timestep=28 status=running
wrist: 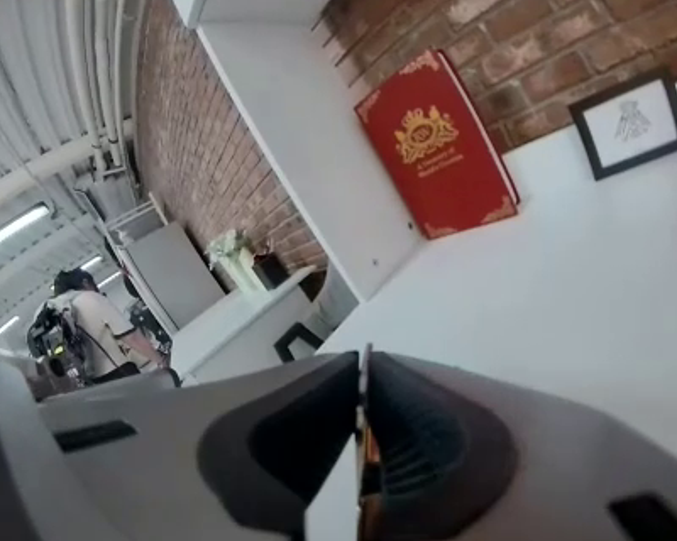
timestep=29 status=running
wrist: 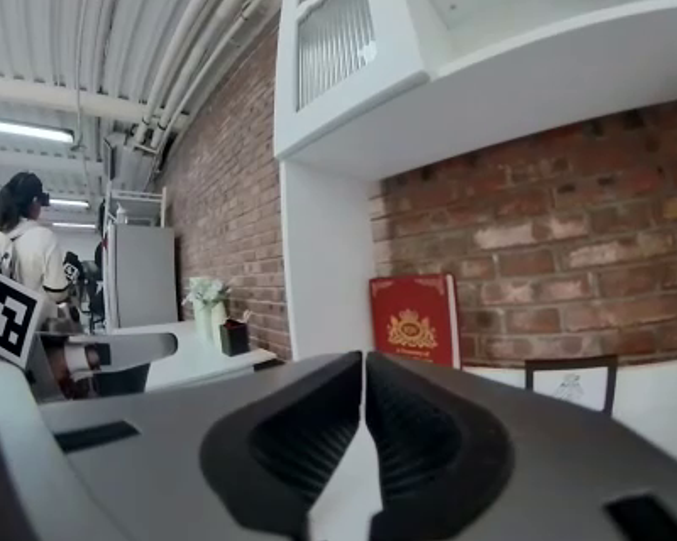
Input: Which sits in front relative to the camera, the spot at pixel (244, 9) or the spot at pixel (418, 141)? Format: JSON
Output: {"result": "spot at pixel (418, 141)"}
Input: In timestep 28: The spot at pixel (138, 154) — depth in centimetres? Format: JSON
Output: {"result_cm": 234.3}
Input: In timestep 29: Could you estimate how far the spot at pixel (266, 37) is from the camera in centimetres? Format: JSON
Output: {"result_cm": 112.8}
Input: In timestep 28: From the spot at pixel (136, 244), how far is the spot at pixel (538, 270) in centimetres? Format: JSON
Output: {"result_cm": 243.7}
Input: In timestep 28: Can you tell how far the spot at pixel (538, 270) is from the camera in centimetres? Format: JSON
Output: {"result_cm": 20.8}
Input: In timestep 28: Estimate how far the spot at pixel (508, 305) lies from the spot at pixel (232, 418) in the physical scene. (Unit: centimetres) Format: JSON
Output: {"result_cm": 22.9}
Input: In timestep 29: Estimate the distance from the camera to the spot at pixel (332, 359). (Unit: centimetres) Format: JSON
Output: {"result_cm": 11.2}
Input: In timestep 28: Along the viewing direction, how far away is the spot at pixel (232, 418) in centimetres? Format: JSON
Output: {"result_cm": 6.3}
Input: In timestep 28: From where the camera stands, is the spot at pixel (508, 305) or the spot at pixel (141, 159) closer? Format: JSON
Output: {"result": "spot at pixel (508, 305)"}
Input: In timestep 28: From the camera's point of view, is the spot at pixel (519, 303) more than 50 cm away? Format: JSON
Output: {"result": false}
